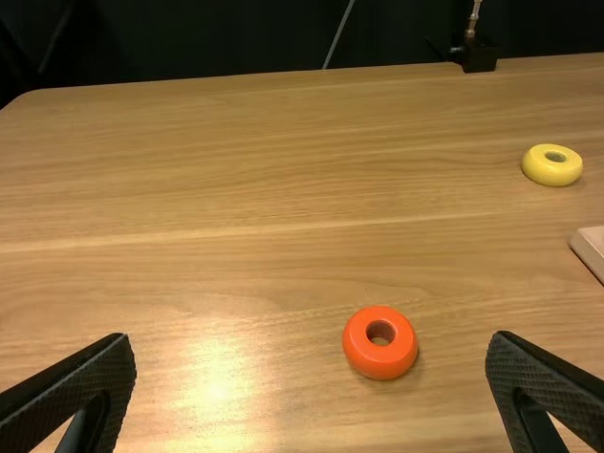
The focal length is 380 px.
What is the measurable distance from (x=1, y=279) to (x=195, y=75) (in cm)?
46.5

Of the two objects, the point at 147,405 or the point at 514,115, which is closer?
the point at 147,405

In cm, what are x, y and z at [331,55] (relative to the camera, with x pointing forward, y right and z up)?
(63.2, 5.0, 29.0)

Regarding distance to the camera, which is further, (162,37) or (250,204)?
(162,37)

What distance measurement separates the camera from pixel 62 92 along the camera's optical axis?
1.846ft

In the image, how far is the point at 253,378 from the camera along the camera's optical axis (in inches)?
8.61

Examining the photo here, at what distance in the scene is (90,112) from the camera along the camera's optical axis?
1.648 ft

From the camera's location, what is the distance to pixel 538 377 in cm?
6.6

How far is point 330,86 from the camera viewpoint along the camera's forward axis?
0.525m

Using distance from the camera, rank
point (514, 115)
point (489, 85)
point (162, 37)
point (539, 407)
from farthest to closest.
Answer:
point (162, 37) → point (489, 85) → point (514, 115) → point (539, 407)

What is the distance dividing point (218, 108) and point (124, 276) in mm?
285

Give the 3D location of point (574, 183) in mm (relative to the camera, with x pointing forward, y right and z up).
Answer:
(337, 251, 40)

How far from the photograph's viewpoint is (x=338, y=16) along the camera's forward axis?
603 millimetres

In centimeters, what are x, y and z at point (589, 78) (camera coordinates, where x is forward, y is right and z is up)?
(50.3, 39.4, 20.3)

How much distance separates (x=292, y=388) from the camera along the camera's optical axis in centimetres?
21.3

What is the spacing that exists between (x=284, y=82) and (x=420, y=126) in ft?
0.724

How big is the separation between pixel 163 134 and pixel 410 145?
0.286 m

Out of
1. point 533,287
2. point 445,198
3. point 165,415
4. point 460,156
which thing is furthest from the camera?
point 460,156

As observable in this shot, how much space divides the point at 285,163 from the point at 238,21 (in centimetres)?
34.7

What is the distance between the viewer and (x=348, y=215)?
0.320m

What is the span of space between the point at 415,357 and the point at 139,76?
632 millimetres

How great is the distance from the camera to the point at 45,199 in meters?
0.361

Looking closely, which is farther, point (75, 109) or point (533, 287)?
point (75, 109)
